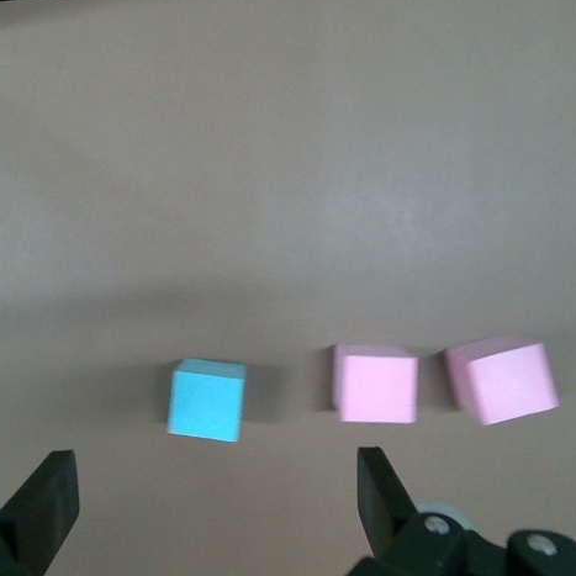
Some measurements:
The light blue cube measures 66 mm across.
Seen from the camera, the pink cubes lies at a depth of 421 mm.
